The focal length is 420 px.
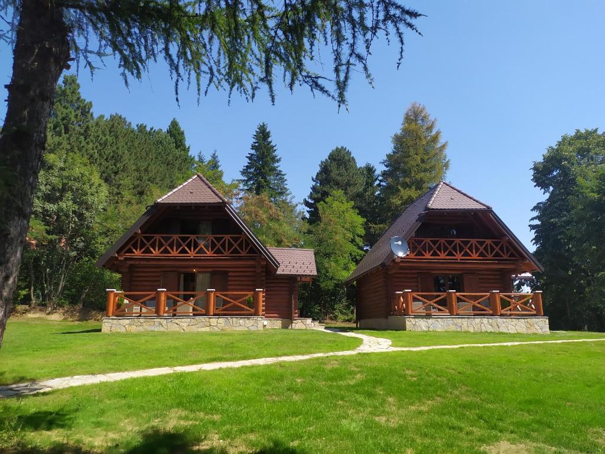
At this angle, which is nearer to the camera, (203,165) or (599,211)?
(599,211)

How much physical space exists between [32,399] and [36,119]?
4.14 meters

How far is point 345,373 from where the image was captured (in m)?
7.62

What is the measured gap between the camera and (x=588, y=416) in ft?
20.1

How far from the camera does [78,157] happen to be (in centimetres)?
2634

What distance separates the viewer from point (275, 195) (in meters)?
42.8

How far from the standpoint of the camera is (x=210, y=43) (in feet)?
16.9

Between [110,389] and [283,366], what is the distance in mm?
3050

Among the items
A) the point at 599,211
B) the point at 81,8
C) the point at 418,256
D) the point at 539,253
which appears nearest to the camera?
the point at 81,8

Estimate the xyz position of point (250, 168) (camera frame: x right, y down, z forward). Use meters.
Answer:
(-5.58, -6.28, 44.84)

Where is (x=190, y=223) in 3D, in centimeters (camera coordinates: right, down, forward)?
(-529, -18, 1962)

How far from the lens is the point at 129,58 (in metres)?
4.90

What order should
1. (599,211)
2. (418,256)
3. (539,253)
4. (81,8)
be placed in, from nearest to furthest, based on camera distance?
(81,8), (418,256), (599,211), (539,253)

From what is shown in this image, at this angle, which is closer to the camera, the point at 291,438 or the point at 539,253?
the point at 291,438

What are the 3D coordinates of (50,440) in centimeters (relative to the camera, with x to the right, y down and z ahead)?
(-279, 235, 459)

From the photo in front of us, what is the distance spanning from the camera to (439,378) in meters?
7.61

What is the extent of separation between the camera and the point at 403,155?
3719 cm

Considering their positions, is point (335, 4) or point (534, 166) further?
point (534, 166)

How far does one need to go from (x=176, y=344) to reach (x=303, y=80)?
26.7 ft

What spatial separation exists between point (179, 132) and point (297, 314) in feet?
124

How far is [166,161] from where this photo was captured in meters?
42.0

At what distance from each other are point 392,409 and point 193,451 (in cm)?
298

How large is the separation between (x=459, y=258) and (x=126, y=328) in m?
14.1
